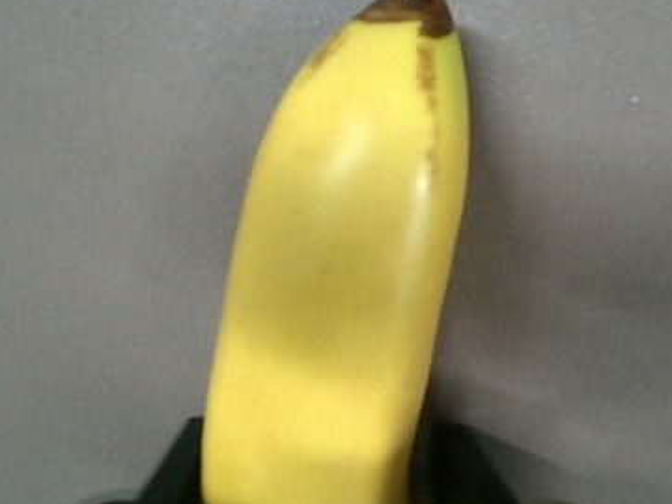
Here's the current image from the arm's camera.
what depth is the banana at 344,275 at 12.3 centimeters.
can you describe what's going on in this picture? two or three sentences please a yellow banana with a brown tip and a few brown marks fills the middle of the view, running off the bottom edge. it's against a plain grey surface. dark parts that look like gripper fingers show on either side of it at the bottom.
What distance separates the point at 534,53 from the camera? 13.3 centimeters.
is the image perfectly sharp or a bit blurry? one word blurry
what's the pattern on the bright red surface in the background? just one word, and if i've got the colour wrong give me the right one grey
